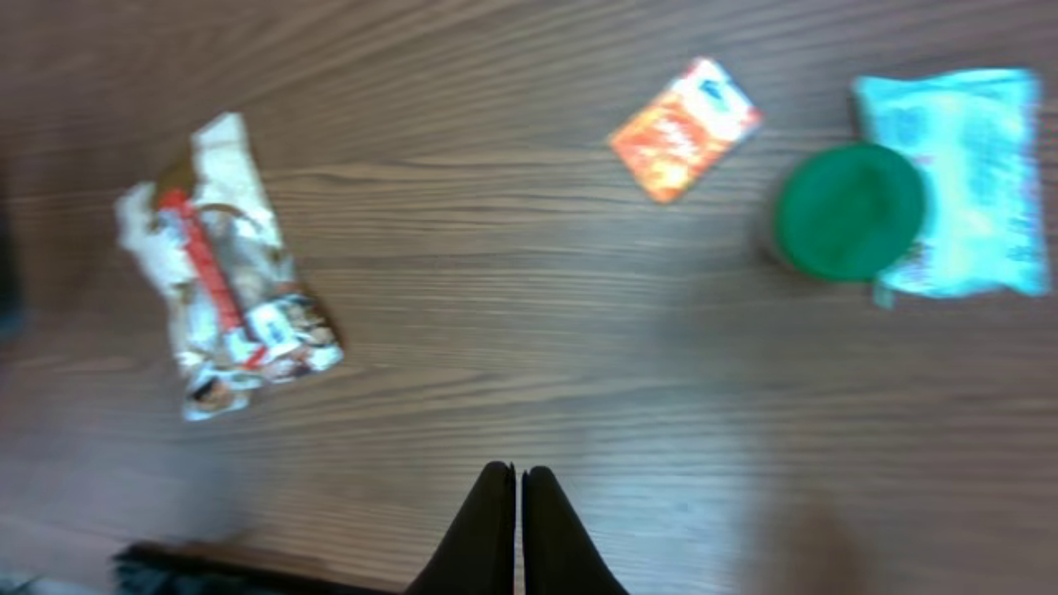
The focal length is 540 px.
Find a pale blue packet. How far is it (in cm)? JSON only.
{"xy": [962, 174], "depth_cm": 28.0}
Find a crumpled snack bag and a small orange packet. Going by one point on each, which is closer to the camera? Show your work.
Crumpled snack bag: at (223, 263), depth ~ 43.0 cm
Small orange packet: at (686, 128), depth ~ 31.8 cm
Depths: 31.8 < 43.0
Closer: small orange packet
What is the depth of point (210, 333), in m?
0.459
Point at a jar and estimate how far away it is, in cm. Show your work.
Location: (850, 209)
Edges: (847, 144), (847, 280)
Size in pixels = 280 - 144 = 136 px
Real size ~ 6.3 cm
Distance = focal length * real size / size in pixels = 540 * 6.3 / 136 = 25.0 cm
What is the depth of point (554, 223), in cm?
37.7
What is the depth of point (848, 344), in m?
0.333
